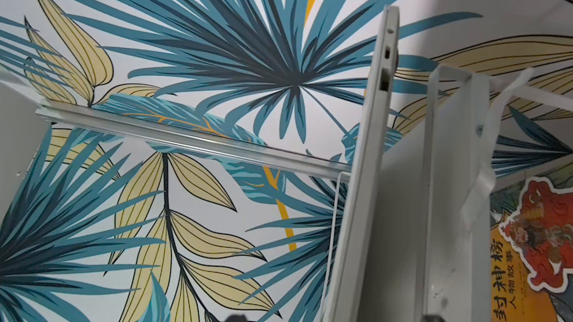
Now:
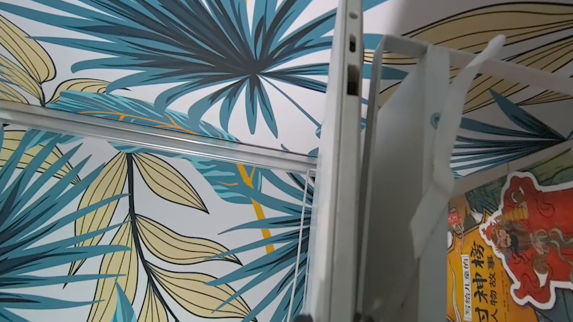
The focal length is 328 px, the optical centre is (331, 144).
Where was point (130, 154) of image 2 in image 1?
[165, 154]
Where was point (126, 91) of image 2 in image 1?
[173, 96]
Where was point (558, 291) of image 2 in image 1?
[570, 277]
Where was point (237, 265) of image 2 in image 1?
[262, 261]
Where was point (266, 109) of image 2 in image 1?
[299, 116]
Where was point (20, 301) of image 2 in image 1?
[65, 286]
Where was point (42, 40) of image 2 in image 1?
[110, 49]
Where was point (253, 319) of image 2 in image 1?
[276, 312]
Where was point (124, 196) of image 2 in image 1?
[159, 193]
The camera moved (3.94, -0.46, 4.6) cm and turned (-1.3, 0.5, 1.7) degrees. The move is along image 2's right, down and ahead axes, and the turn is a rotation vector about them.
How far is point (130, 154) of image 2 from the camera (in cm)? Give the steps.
In image 1: (165, 154)
Lens distortion: small
Corrected for the turn = (165, 154) rotated by (1.3, -0.5, -1.7) degrees = (162, 152)
Disparity in x = 162 − 130 = 32 px
Pixels from centre = 162 − 331 = -169 px
Depth = (focal length × move right − pixels from centre × move ahead) / disparity = (328 × 3.94 − (-169) × 4.6) / 32 = (1292.32 − (-777.4)) / 32 = 2069.72 / 32 = 64.7 cm
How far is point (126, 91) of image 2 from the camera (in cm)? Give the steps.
In image 1: (173, 96)
Lens distortion: small
Corrected for the turn = (173, 96) rotated by (1.3, -0.5, -1.7) degrees = (167, 93)
Disparity in x = 167 − 126 = 41 px
Pixels from centre = 167 − 331 = -164 px
Depth = (focal length × move right − pixels from centre × move ahead) / disparity = (328 × 3.94 − (-164) × 4.6) / 41 = (1292.32 − (-754.4)) / 41 = 2046.72 / 41 = 49.9 cm
